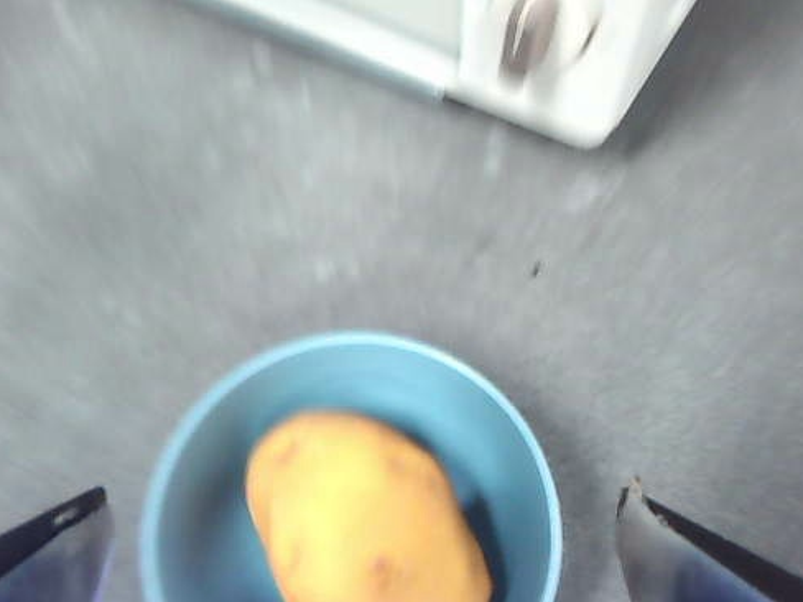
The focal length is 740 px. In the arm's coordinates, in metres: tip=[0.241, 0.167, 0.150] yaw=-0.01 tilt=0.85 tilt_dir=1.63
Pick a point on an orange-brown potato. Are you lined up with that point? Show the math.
Orange-brown potato: at (369, 548)
Going straight down, the gripper lands at: (381, 596)
Error right in the image ≈ -0.003 m
Error up in the image ≈ 0.013 m
Image right, in the arm's axes = (cos(yaw), sin(yaw)) = (cos(-0.01), sin(-0.01)) = (1.000, -0.010)
Image up, in the arm's axes = (-sin(yaw), cos(yaw)) = (0.010, 1.000)
Move = error right × image right + error up × image up = -0.003 × (1.000, -0.010) + 0.013 × (0.010, 1.000) = (-0.003, 0.013) m
Target = tip + move = (0.241, 0.167) + (-0.003, 0.013) = (0.238, 0.180) m
Length of the move = √((-0.003)² + 0.013²) = 0.013 m
Lined up (within 0.02 m)? 0.013 < 0.02, so yes
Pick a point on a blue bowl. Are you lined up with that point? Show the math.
Blue bowl: at (196, 540)
Going straight down, the gripper lands at: (381, 596)
Error right in the image ≈ -0.059 m
Error up in the image ≈ 0.020 m
Image right, in the arm's axes = (cos(yaw), sin(yaw)) = (cos(-0.01), sin(-0.01)) = (1.000, -0.010)
Image up, in the arm's axes = (-sin(yaw), cos(yaw)) = (0.010, 1.000)
Move = error right × image right + error up × image up = -0.059 × (1.000, -0.010) + 0.020 × (0.010, 1.000) = (-0.059, 0.021) m
Target = tip + move = (0.241, 0.167) + (-0.059, 0.021) = (0.182, 0.188) m
Length of the move = √((-0.059)² + 0.021²) = 0.063 m
Lined up (within 0.02 m)? 0.063 ≥ 0.02, so no
